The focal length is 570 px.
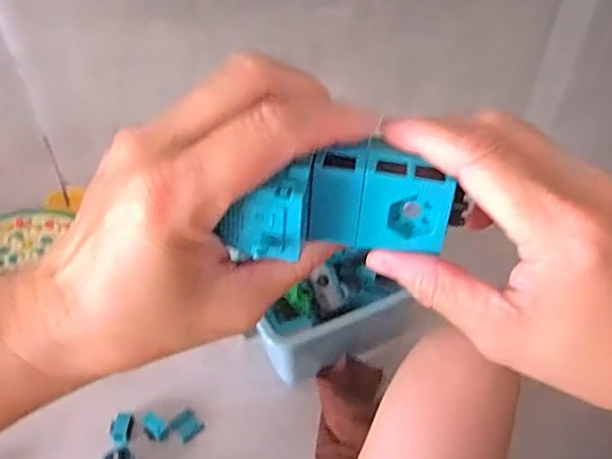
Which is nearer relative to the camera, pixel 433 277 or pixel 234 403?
pixel 433 277

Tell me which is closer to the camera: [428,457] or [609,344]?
[609,344]

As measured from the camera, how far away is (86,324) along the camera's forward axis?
196 mm

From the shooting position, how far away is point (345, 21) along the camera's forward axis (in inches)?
70.37

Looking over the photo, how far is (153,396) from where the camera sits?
2.855 ft

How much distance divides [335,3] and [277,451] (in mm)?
1431

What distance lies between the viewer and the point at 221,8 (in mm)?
1821

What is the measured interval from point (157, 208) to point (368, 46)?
1.69 metres

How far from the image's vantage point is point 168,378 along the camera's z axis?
0.89 metres

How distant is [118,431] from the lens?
833 millimetres

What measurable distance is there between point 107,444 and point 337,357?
1.071 ft

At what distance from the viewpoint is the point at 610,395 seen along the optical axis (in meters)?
0.19

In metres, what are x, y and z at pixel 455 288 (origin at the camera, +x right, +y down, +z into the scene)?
(0.054, 0.021, 0.201)

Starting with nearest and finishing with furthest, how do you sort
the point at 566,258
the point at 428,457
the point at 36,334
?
the point at 566,258 < the point at 36,334 < the point at 428,457

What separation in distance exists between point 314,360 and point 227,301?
66.3 cm

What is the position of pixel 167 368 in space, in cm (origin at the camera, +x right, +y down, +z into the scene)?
(-19.9, 20.3, 89.3)

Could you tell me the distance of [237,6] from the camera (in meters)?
1.80

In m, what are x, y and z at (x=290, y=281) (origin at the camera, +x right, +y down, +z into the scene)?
(-0.005, 0.019, 0.215)

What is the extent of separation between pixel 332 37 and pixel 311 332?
1.18 m

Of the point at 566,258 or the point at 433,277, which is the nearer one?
the point at 566,258

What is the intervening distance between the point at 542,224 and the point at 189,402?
0.79m

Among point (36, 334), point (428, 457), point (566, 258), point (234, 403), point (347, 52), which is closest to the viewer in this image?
point (566, 258)

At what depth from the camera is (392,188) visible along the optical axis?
197mm
